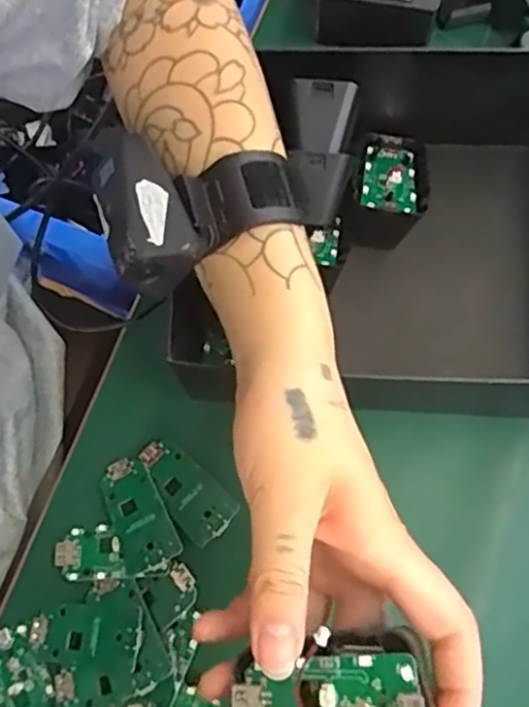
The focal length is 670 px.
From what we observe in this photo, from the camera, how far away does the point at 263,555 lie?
0.768ft

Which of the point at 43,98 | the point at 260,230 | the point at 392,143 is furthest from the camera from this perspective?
the point at 392,143

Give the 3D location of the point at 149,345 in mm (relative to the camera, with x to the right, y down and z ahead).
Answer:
(-70, -5, 407)

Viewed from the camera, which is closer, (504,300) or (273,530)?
(273,530)

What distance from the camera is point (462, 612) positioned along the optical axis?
0.782ft

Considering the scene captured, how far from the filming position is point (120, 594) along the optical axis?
0.365m

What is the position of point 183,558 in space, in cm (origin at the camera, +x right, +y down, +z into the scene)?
(-4.5, 11.4, 37.2)

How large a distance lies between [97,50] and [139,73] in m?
0.026

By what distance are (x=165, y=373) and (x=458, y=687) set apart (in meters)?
0.236

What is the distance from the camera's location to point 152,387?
402 mm

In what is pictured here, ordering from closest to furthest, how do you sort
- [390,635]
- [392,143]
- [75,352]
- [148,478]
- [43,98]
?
[390,635] → [43,98] → [148,478] → [392,143] → [75,352]

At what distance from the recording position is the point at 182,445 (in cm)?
39.1

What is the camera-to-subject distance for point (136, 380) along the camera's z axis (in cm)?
40.7

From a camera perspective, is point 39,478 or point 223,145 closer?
point 223,145

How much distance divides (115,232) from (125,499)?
17.5 centimetres

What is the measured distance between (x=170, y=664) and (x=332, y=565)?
14.0 cm

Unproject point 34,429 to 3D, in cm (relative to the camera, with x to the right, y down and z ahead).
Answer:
(-15.7, 5.2, 45.4)

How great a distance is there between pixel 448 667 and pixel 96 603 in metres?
0.204

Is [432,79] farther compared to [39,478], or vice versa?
[39,478]

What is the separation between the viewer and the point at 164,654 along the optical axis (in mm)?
348

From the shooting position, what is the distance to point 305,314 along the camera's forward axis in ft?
0.888

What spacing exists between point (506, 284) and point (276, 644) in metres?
0.270

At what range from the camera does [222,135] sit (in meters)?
0.291
